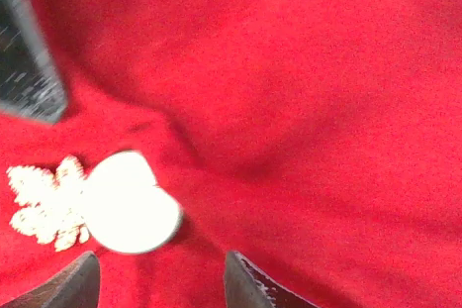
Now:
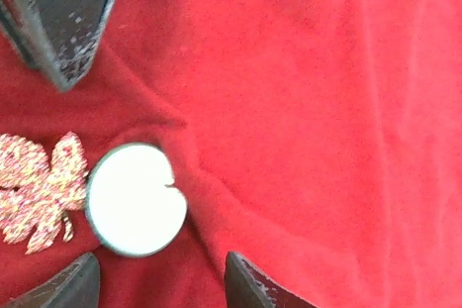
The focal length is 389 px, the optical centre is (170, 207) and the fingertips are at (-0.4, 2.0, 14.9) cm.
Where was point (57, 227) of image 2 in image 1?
[75, 230]
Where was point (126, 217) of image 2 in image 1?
[117, 218]
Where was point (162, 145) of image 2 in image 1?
[145, 148]
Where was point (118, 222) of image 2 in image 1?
[113, 225]
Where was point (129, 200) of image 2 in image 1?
[118, 204]
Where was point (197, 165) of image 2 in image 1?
[183, 160]
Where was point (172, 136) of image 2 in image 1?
[154, 137]
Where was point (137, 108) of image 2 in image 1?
[118, 120]
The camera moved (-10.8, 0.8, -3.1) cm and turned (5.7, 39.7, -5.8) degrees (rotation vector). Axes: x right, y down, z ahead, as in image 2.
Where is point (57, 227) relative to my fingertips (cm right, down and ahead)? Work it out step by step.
In image 1: (75, 230)
Lens distortion: small
With the camera's turn undone = (75, 230) rotated by (-5.7, -39.7, 5.8) degrees = (-366, 262)
Disparity in x = -366 - 57 = -423 px
Pixels from centre = -366 - 170 = -536 px
Depth = (focal length * move right - pixels from centre * move ahead) / disparity = (389 * (-10.8) - (-536) * (-3.1)) / (-423) = (-4201.2 - 1661.6) / (-423) = -5862.8 / (-423) = 13.9 cm
Right of the camera = (x - centre x) * depth / focal length = (57 - 170) * 13.9 / 389 = -4.0 cm
Down from the camera = (y - centre y) * depth / focal length = (227 - 207) * 13.9 / 389 = 0.7 cm
Offset = (right, down, depth) - fingertips = (-4.0, 0.7, 13.9) - (-0.4, 2.0, 14.9) = (-3.6, -1.3, -1.0) cm
Between the fingers? maybe
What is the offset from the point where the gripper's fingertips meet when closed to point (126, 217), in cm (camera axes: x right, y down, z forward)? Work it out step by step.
In image 1: (117, 218)
Lens distortion: small
With the camera's turn undone = (117, 218) rotated by (-5.7, -39.7, 5.8) degrees = (-260, 247)
Disparity in x = -260 - 126 = -386 px
Pixels from centre = -260 - 170 = -430 px
Depth = (focal length * move right - pixels from centre * move ahead) / disparity = (389 * (-10.8) - (-430) * (-3.1)) / (-386) = (-4201.2 - 1333) / (-386) = -5534.2 / (-386) = 14.3 cm
Right of the camera = (x - centre x) * depth / focal length = (126 - 170) * 14.3 / 389 = -1.6 cm
Down from the camera = (y - centre y) * depth / focal length = (217 - 207) * 14.3 / 389 = 0.4 cm
Offset = (right, down, depth) - fingertips = (-1.6, 0.4, 14.3) - (-0.4, 2.0, 14.9) = (-1.2, -1.6, -0.6) cm
Between the fingers? maybe
